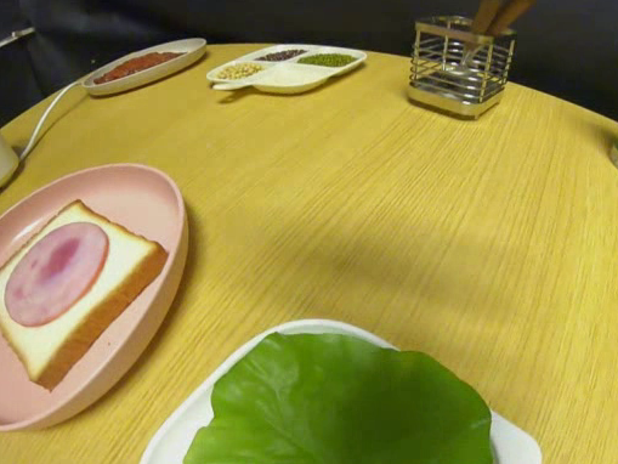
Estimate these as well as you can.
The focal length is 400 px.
Let me know the depth of the surface at <508, 338>. Give it in centimeters. Tell me briefly.
Looks like 17.9 cm.
Which has the larger depth value, the round wooden table @ <536, 239> or the divided white dish @ <288, 68>? Tell me briefly.
The farther one is the divided white dish.
Identify whichever of the lettuce leaf @ <342, 435> and the small oval dish @ <146, 64> lies farther from the camera. Tell me briefly.
The small oval dish is the farther one.
How much distance lies between the small oval dish @ <146, 64> and the divided white dish @ <288, 68>, point to point? Give it in centimeters. Tell me briefly.
~28.3 cm
Please determine whether the surface at <44, 431> is closer to the camera than the surface at <613, 258>.
yes
Guess how far the surface at <424, 259> is from the lens. Give it in centimeters. Tell me briefly.
22.3 cm from the camera.
what depth is the surface at <73, 124> at
Give it in centimeters. Tell me briefly.
Somewhere near 47.6 cm.
Please verify whether the lens is less than 17 cm from the surface at <60, 219>.
no
